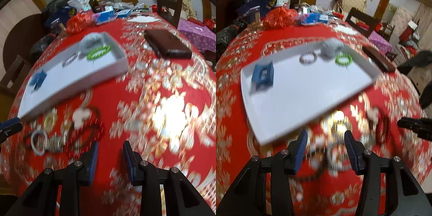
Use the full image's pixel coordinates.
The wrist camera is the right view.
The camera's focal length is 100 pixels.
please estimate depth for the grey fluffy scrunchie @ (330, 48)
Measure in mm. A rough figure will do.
That's 262 mm.
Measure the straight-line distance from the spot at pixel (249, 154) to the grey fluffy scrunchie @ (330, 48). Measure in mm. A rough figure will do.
Close to 328 mm.
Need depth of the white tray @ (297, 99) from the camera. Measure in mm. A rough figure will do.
The depth is 207 mm.
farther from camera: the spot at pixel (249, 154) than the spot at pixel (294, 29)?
No
